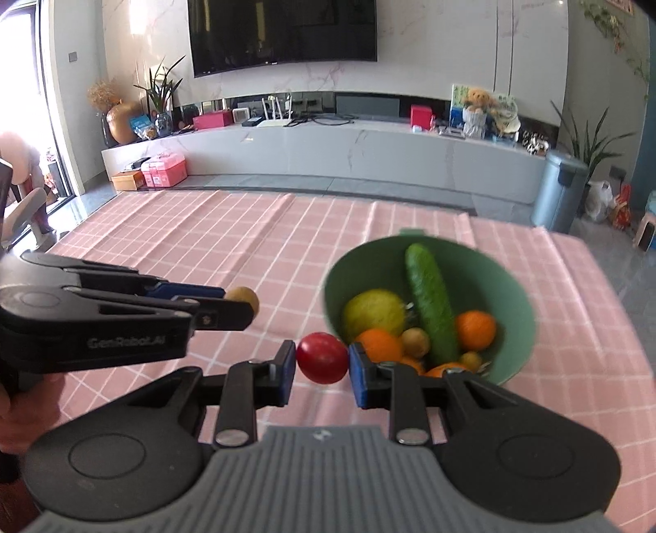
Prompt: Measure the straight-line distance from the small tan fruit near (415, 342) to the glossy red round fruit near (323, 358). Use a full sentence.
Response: A string stretched from the small tan fruit near (415, 342) to the glossy red round fruit near (323, 358) would measure 15.7 centimeters.

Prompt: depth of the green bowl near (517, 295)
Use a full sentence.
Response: The green bowl near (517, 295) appears at a camera distance of 25.5 centimeters.

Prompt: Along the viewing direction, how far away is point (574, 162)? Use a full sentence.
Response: The depth of point (574, 162) is 99.4 centimeters.

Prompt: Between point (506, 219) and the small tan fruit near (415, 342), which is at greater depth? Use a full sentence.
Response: Of point (506, 219) and the small tan fruit near (415, 342), the one with the larger depth is point (506, 219).

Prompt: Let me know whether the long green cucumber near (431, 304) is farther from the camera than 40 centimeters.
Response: no

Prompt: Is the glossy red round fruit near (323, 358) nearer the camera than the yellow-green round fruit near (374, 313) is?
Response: yes

